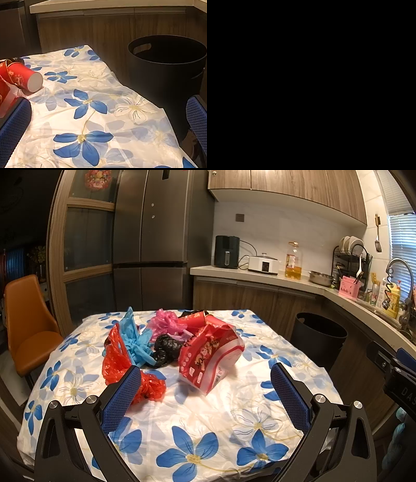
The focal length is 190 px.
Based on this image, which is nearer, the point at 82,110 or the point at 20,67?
the point at 82,110

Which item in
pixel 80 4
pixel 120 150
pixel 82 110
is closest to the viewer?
pixel 120 150

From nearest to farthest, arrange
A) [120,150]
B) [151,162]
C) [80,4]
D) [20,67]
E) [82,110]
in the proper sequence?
[151,162] → [120,150] → [82,110] → [20,67] → [80,4]

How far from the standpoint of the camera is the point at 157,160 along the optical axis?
0.286 meters

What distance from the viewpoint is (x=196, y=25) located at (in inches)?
36.67

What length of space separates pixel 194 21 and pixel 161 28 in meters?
0.196

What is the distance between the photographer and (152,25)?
1.002 meters

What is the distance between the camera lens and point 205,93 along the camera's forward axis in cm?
82.8

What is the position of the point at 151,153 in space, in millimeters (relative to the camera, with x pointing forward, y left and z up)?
(299, -78, -120)

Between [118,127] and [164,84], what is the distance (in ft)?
0.502

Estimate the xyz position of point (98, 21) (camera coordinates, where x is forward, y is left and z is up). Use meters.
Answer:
(1.043, 0.029, 0.357)

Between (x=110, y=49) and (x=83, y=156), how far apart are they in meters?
0.877

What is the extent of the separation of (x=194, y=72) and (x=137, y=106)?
0.513ft

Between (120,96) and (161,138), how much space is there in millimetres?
162

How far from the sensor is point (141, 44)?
0.579m

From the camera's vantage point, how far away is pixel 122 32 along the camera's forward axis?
1054mm

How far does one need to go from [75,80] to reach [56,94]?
8.1 centimetres

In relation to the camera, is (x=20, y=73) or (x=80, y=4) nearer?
(x=20, y=73)

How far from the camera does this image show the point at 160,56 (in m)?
0.607

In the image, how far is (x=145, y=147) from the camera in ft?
1.018

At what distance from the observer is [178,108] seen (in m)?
0.458

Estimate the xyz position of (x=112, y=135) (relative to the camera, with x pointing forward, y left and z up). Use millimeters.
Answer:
(341, -16, -96)

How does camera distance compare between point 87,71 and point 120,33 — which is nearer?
point 87,71
